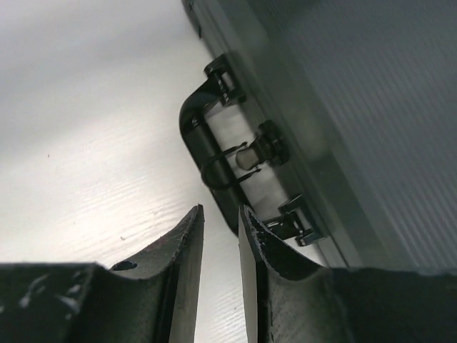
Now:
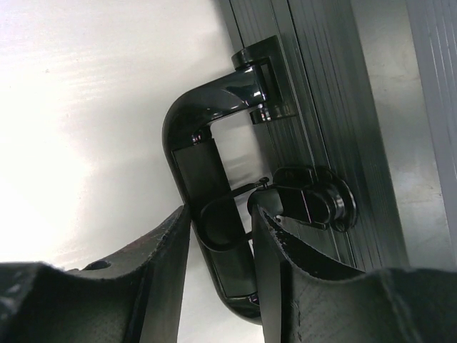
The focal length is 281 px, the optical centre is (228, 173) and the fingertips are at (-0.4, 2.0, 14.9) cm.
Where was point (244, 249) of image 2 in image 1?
[236, 189]
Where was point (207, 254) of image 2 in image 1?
[211, 192]
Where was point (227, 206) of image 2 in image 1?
[220, 161]
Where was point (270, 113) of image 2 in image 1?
[230, 97]
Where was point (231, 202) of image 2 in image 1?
[223, 158]
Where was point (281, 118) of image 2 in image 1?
[237, 99]
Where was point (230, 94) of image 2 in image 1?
[207, 92]
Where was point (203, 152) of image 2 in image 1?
[200, 132]
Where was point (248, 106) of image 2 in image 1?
[218, 96]
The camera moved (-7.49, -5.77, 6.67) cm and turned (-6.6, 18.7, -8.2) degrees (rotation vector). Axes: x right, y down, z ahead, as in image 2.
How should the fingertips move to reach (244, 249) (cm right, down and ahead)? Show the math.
Match in image 1: (236, 189)
Lens distortion: small
Corrected for the turn = (236, 189) rotated by (6.6, -18.7, 8.2) degrees = (142, 151)
Shift in x = 142 - 244 = -102 px
Pixels from centre = 142 - 228 = -86 px
Depth = (focal length × move right - pixels from centre × move ahead) / shift = (281 × (-7.49) - (-86) × 6.67) / (-102) = (-2104.69 - (-573.62)) / (-102) = -1531.07 / (-102) = 15.0 cm
Right of the camera = (x - centre x) × depth / focal length = (244 - 228) × 15.0 / 281 = 0.9 cm
Down from the camera = (y - centre y) × depth / focal length = (249 - 173) × 15.0 / 281 = 4.1 cm
Offset = (right, down, depth) - fingertips = (0.9, 4.1, 15.0) - (-0.4, 2.0, 14.9) = (1.3, 2.1, 0.1) cm
Between the fingers? maybe
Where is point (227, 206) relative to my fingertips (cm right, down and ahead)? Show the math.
Match in image 1: (220, 161)
Lens distortion: small
Corrected for the turn = (220, 161) rotated by (6.6, -18.7, 8.2) degrees = (128, 118)
Shift in x = 128 - 227 = -99 px
Pixels from centre = 128 - 228 = -100 px
Depth = (focal length × move right - pixels from centre × move ahead) / shift = (281 × (-7.49) - (-100) × 6.67) / (-99) = (-2104.69 - (-667)) / (-99) = -1437.69 / (-99) = 14.5 cm
Right of the camera = (x - centre x) × depth / focal length = (227 - 228) × 14.5 / 281 = -0.1 cm
Down from the camera = (y - centre y) × depth / focal length = (206 - 173) × 14.5 / 281 = 1.7 cm
Offset = (right, down, depth) - fingertips = (-0.1, 1.7, 14.5) - (-0.4, 2.0, 14.9) = (0.3, -0.3, -0.4) cm
Between the fingers? yes
